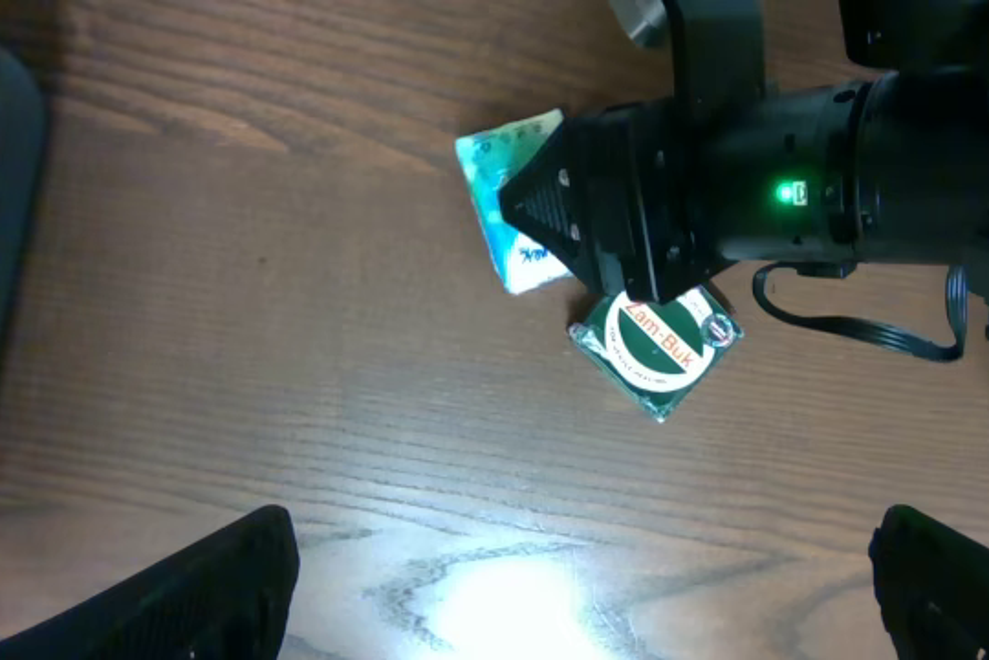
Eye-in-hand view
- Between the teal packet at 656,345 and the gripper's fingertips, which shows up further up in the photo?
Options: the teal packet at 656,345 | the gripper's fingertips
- the teal packet at 656,345
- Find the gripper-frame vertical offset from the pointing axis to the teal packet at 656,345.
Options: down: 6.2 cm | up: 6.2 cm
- down: 6.2 cm
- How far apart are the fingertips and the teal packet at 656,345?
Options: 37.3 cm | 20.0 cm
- 20.0 cm
